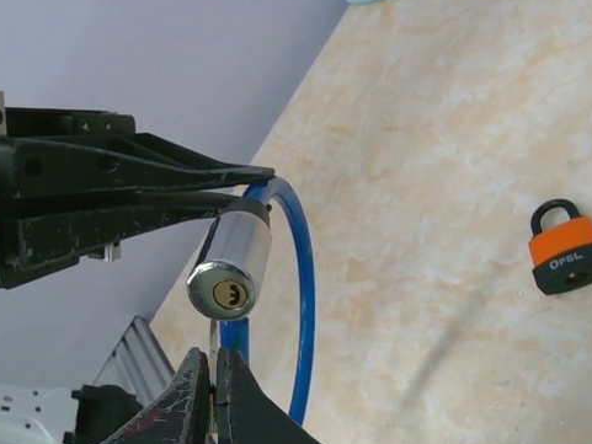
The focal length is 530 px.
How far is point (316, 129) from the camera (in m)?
0.692
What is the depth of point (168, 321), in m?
0.794
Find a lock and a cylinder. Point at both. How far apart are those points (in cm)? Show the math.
Lock: pixel (571, 253), depth ≈ 34.8 cm
Cylinder: pixel (227, 276), depth ≈ 18.4 cm
Gap in the image plane ≈ 22.6 cm
Depth gap = 34.8 - 18.4 = 16.4 cm
Straight-line distance = sqrt(gap in the image plane^2 + depth gap^2) = sqrt(22.6^2 + 16.4^2) = 27.9 cm
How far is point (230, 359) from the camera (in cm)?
12.9
